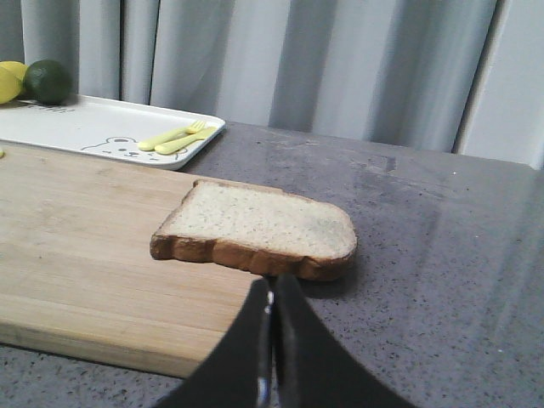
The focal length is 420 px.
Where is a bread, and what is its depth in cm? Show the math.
Pixel: (257, 229)
Endpoints: (169, 216), (355, 244)
Size in the image = √((355 − 169)² + (244 − 216)²) = 188 px
Physical size ≈ 13.5 cm
Depth = focal length × physical size ÷ size in the image = 420 × 13.5 ÷ 188 = 30.2 cm
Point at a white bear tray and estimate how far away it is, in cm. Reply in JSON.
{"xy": [97, 127], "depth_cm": 59.0}
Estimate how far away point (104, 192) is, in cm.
36.1
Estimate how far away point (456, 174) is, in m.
0.616
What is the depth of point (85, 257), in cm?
26.8
